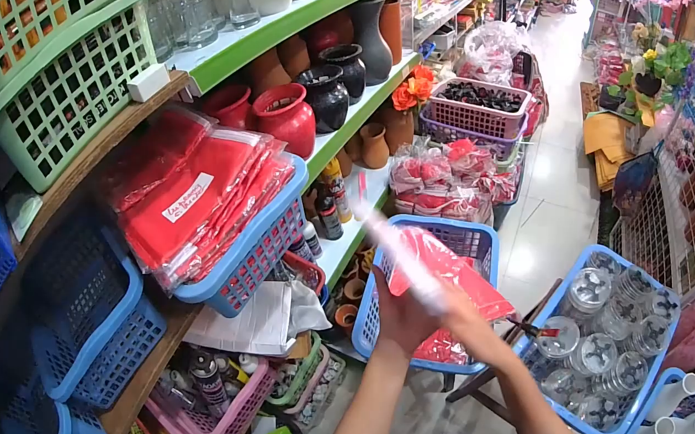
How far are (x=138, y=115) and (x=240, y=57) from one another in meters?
0.23

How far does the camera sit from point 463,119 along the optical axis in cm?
127.8

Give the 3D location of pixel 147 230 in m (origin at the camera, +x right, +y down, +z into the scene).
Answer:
(-0.312, 0.028, 0.454)

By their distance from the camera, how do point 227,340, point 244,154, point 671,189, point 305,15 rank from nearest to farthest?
1. point 244,154
2. point 305,15
3. point 227,340
4. point 671,189

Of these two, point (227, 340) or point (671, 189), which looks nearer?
point (227, 340)

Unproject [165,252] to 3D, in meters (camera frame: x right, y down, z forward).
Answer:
(-0.253, 0.052, 0.416)

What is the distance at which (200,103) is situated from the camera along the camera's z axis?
70.1 cm

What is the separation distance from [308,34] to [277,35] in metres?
0.32

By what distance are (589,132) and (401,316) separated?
7.056ft

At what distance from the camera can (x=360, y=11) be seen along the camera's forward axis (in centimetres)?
86.4

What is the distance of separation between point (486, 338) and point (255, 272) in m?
0.38

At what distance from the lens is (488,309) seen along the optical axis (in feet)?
1.50

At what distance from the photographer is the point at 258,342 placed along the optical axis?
0.72 metres

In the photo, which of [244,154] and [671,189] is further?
[671,189]

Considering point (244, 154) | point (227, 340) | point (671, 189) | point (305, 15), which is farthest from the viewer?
point (671, 189)

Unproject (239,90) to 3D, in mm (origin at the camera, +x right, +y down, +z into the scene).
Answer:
(-263, -282, 724)

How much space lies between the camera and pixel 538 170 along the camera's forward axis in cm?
205.3

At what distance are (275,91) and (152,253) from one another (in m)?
0.47

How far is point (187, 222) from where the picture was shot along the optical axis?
45.2cm

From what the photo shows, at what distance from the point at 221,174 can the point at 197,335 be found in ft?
1.47

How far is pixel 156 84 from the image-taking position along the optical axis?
37.2 centimetres

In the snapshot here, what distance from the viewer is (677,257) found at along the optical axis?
72.5cm

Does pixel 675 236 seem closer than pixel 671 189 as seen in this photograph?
Yes
